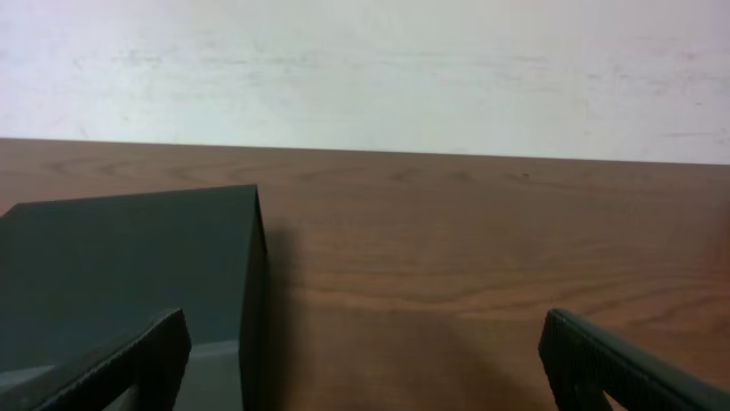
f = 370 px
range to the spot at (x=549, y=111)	56.0 cm
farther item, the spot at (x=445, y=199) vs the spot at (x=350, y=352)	The spot at (x=445, y=199)
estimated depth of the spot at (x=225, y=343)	19.4 cm
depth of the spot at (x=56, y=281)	23.1 cm
